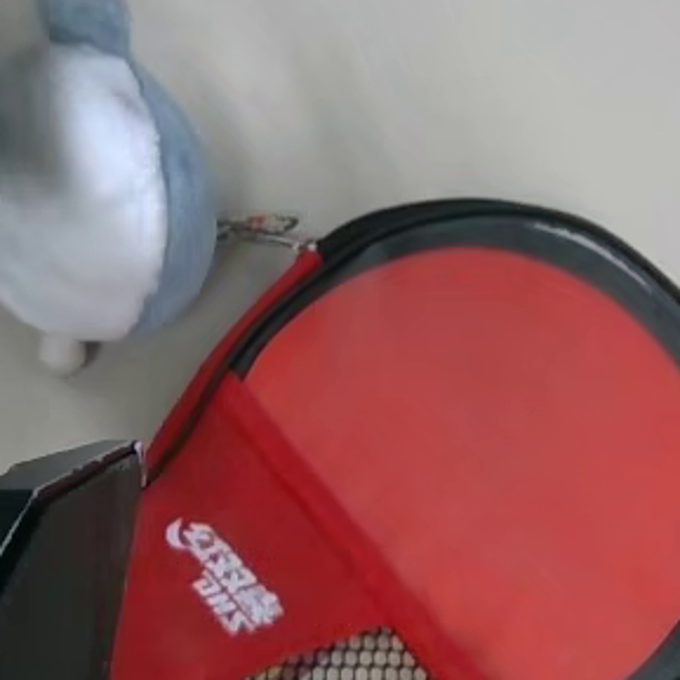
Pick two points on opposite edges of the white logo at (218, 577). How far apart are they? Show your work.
True size ≈ 3.7 cm
Edges: (171, 525), (264, 628)
Size in the image = √((264 − 171)² + (628 − 525)²) = 139 px
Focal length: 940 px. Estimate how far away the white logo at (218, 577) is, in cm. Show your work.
Depth = focal length × true size / size in the image = 940 × 3.7 / 139 = 25.0 cm
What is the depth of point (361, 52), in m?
0.367
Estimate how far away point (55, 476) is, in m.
0.084
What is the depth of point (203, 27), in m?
0.351
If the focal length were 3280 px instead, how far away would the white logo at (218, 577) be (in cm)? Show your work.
Depth = focal length × true size / size in the image = 3280 × 3.7 / 139 = 87.3 cm
